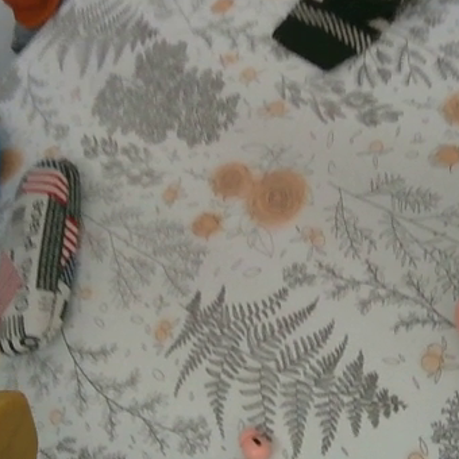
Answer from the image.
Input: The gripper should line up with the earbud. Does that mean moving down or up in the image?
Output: Down.
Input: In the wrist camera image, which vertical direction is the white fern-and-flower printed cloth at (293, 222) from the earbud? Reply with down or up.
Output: Up.
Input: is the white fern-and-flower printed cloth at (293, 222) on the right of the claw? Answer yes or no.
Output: Yes.
